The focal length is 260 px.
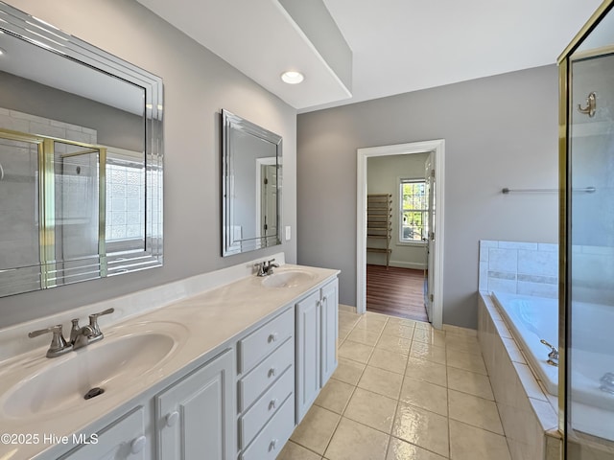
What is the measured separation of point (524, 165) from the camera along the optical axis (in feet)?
7.98

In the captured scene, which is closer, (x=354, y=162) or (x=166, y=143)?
(x=166, y=143)

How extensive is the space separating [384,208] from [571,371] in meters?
5.02

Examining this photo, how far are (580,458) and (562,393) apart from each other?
0.74 feet

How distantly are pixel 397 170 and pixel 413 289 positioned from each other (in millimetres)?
2803

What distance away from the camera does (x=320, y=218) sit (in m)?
3.35

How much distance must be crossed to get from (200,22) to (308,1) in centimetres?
62

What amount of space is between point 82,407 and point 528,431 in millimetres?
1741

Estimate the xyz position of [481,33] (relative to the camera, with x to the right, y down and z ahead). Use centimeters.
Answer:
(130, -148, 193)

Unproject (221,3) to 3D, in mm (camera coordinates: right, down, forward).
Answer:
(-405, -1070, 1213)

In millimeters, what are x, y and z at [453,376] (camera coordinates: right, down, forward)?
(1179, 1179, 2072)

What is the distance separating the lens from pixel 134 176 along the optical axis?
119 centimetres

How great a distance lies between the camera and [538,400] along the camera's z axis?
1.18m

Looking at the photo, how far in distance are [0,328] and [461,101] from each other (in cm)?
357

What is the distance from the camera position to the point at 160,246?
132 cm

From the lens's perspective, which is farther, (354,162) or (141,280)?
(354,162)

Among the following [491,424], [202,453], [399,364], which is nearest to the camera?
[202,453]

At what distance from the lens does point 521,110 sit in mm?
2436

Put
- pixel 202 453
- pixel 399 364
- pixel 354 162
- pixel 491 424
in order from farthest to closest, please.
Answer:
pixel 354 162
pixel 399 364
pixel 491 424
pixel 202 453

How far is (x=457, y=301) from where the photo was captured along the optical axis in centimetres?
274

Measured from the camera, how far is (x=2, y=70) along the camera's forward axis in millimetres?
834

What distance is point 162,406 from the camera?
75cm

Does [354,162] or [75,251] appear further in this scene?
[354,162]
